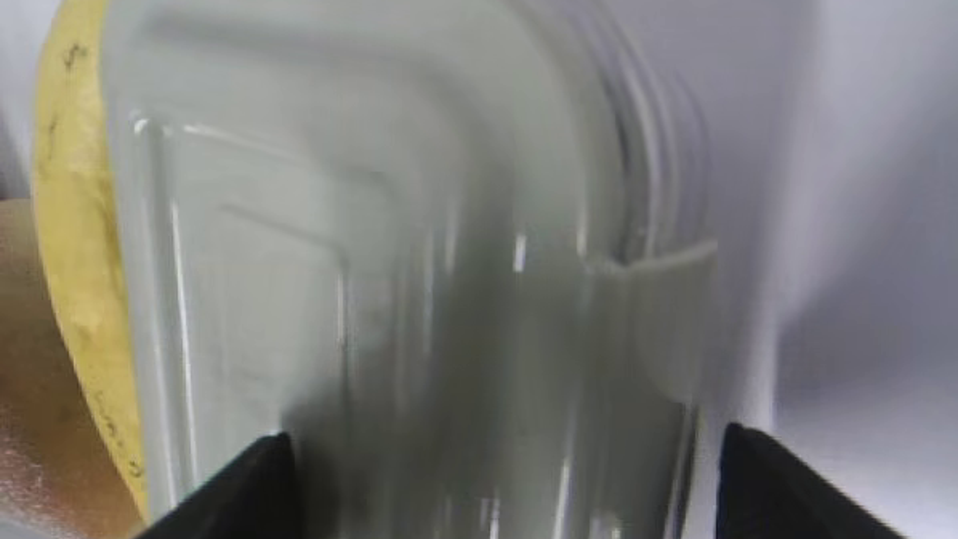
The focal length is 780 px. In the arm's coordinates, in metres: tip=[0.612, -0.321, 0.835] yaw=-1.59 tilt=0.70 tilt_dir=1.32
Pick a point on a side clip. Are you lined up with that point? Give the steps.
Side clip: at (657, 310)
Going straight down, the gripper lands at: (508, 486)
Gap right in the picture ≈ 0.027 m
Gap up in the picture ≈ 0.034 m
Picture right, in the arm's axes = (cos(yaw), sin(yaw)) = (cos(-1.59), sin(-1.59)) = (-0.019, -1.000)
Picture up, in the arm's axes = (-sin(yaw), cos(yaw)) = (1.000, -0.019)
Move = gap right × picture right + gap up × picture up = 0.027 × (-0.019, -1.000) + 0.034 × (1.000, -0.019) = (0.033, -0.028) m
Target = tip + move = (0.612, -0.321) + (0.033, -0.028) = (0.645, -0.349) m
Distance to move = √(0.033² + (-0.028)²) = 0.043 m
Lined up (within 0.02 m)? 0.043 ≥ 0.02, so no
